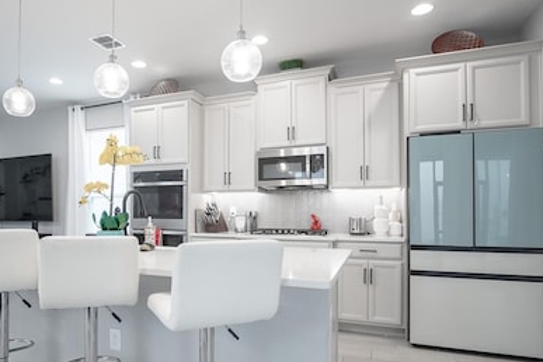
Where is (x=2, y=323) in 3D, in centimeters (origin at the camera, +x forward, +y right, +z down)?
(180, -144, 76)

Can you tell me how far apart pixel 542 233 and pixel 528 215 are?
0.55 feet

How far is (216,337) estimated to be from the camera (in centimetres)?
187

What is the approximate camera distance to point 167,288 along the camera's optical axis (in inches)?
78.7

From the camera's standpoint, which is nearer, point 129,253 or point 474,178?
point 129,253

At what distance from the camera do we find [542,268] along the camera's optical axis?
3.35 meters

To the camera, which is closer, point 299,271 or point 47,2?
point 299,271

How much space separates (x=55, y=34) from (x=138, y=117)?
1.39 metres

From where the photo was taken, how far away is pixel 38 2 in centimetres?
297

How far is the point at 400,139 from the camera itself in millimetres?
4108

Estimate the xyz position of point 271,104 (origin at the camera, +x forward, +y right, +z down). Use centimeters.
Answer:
(439, -4, -83)

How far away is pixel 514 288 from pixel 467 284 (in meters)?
0.31

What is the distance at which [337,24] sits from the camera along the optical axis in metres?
3.74

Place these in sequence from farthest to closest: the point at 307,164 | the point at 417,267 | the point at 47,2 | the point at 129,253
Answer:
the point at 307,164 > the point at 417,267 > the point at 47,2 > the point at 129,253

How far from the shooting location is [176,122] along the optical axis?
14.8ft

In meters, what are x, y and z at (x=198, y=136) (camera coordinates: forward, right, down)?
(4.63, -0.90, -0.52)

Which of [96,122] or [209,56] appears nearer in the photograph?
[209,56]

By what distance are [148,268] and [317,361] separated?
89cm

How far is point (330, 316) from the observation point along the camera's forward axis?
180 centimetres

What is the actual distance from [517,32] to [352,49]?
1.44 meters

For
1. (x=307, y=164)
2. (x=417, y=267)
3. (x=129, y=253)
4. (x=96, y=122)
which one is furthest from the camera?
(x=96, y=122)

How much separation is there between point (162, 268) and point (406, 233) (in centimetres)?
268

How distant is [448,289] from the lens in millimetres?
3479
